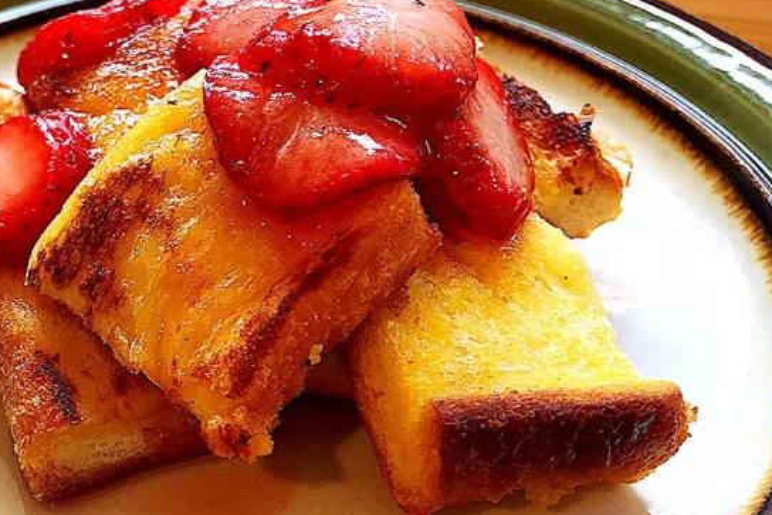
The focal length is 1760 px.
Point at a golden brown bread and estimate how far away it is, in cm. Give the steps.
Location: (220, 271)
Opposite edges: (50, 226), (365, 314)
Span in pixels = sqrt((365 - 50)^2 + (314 - 226)^2) = 327 px
True span: about 5.3 cm
Distance = focal length * true span / span in pixels = 1760 * 5.3 / 327 = 28.5 cm
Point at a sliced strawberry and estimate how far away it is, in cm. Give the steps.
Location: (372, 46)
Opposite edges: (250, 46), (474, 48)
Span in pixels = sqrt((474 - 250)^2 + (48 - 46)^2) = 224 px
True span: about 3.7 cm
Distance = focal length * true span / span in pixels = 1760 * 3.7 / 224 = 29.1 cm
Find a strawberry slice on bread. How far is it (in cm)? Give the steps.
Location: (478, 165)
Opposite edges: (476, 233), (484, 60)
Span in pixels = sqrt((484 - 476)^2 + (233 - 60)^2) = 173 px
True span: about 2.9 cm
Distance = focal length * true span / span in pixels = 1760 * 2.9 / 173 = 29.5 cm
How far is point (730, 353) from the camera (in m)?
0.310
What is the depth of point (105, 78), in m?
0.330
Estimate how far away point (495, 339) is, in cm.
28.8
